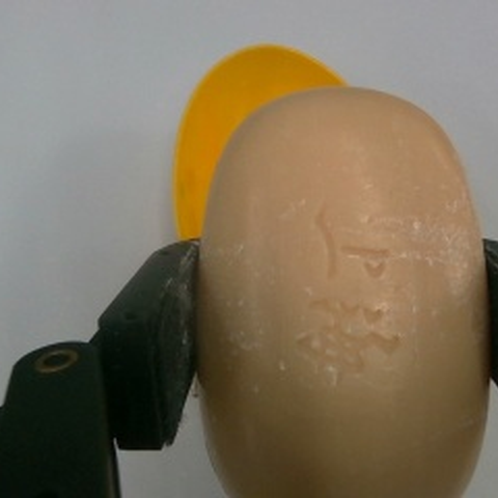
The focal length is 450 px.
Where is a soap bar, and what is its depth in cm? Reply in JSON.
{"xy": [341, 285], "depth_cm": 7.5}
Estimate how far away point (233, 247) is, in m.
0.081
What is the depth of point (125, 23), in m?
0.247
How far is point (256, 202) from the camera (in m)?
0.081
